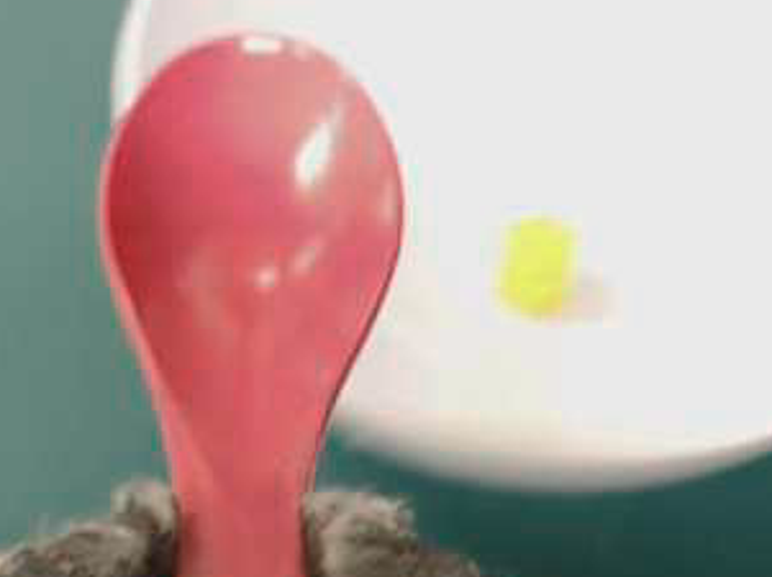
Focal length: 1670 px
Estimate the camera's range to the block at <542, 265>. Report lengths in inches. Roughly 12.4 in.
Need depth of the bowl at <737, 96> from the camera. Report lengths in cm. Roughly 33.3 cm.
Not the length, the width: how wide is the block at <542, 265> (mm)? Roughly 14 mm.
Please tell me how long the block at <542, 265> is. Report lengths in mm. Roughly 19 mm.
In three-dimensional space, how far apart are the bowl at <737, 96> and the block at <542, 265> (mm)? Roughly 58 mm.
